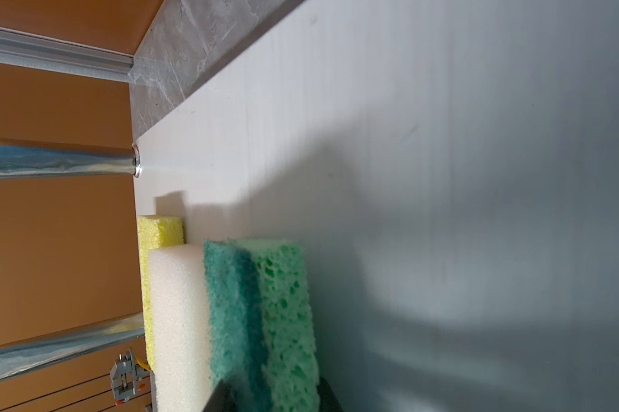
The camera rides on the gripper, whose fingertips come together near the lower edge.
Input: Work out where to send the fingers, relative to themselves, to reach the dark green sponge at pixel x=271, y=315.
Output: Shift 0.1 centimeters left, 3.2 centimeters up and 0.2 centimeters back.
